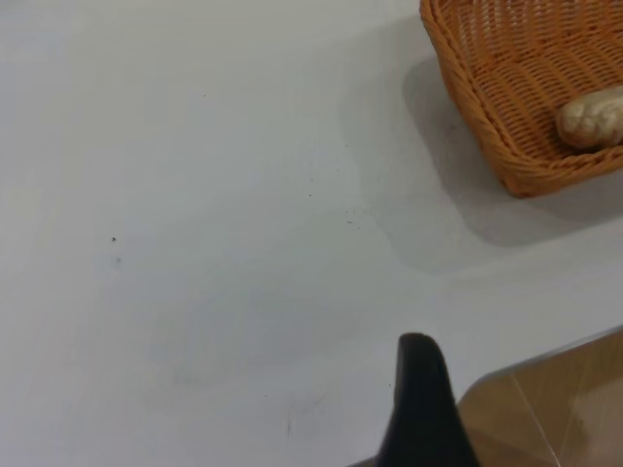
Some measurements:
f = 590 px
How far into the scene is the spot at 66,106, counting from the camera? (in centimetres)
Approximately 56cm.
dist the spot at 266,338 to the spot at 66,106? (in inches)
Approximately 12in.
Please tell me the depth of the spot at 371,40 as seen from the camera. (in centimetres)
Approximately 58cm.
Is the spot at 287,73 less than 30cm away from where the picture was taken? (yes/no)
No.
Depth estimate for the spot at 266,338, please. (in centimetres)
Approximately 45cm.
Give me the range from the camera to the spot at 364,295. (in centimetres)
Approximately 46cm.
